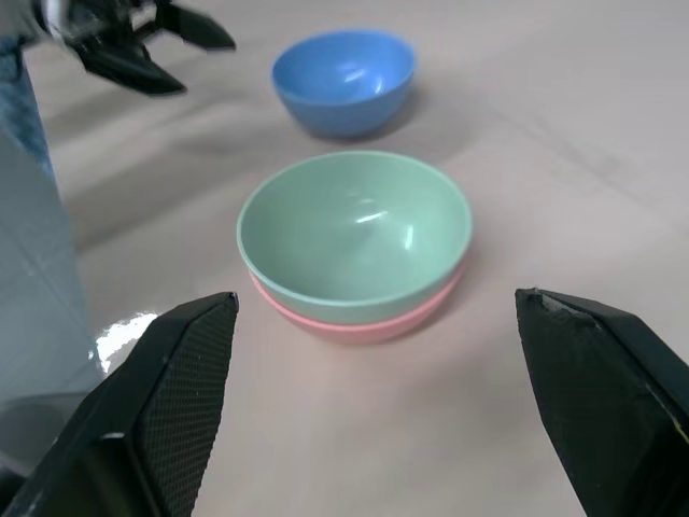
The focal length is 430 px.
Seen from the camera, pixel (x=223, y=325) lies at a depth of nine centimetres.
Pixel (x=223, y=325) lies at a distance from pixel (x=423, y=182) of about twenty-two centimetres.
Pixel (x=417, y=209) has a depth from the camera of thirty centimetres.
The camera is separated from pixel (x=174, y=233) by thirty-five centimetres.
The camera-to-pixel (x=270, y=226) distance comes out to twenty-eight centimetres.
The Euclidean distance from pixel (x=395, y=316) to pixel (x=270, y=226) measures ten centimetres.
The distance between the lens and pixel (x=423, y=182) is twenty-eight centimetres.
